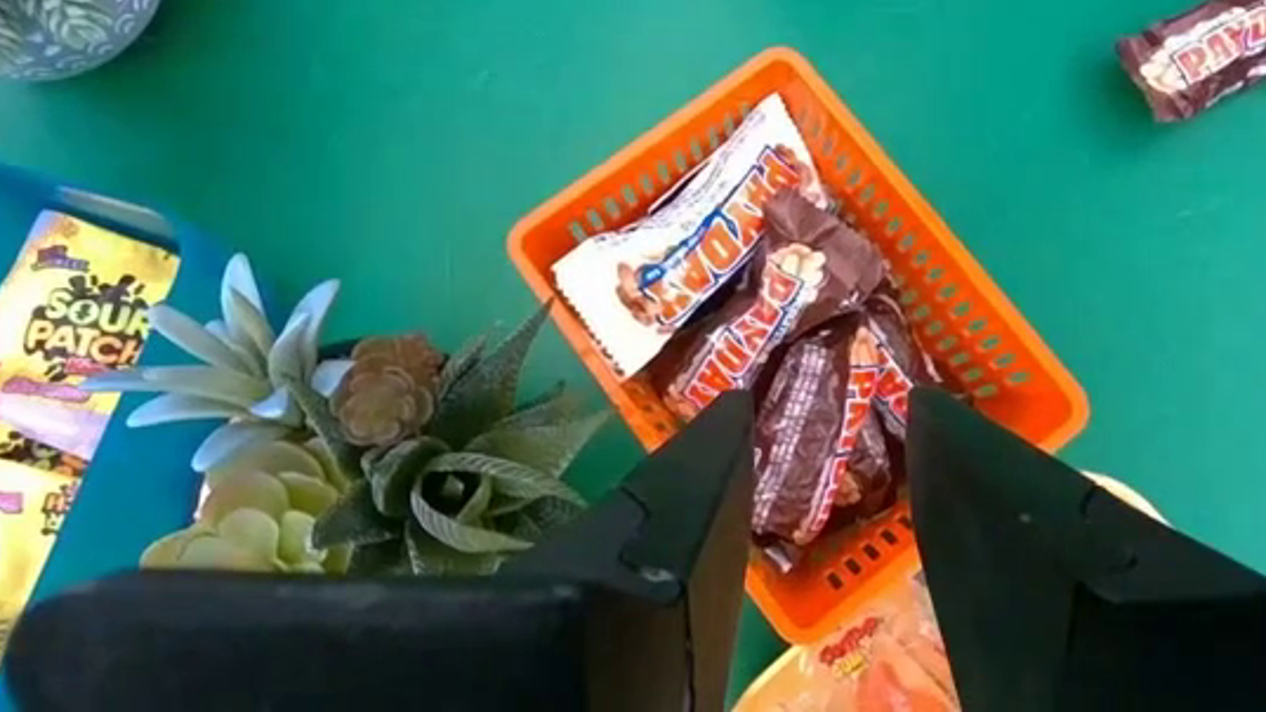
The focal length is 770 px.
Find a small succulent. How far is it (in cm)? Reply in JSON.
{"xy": [458, 496], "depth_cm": 18.3}
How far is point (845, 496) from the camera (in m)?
0.25
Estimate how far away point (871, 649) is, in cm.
24.7
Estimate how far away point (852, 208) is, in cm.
26.3
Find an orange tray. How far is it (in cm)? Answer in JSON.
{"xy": [988, 350], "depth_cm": 24.2}
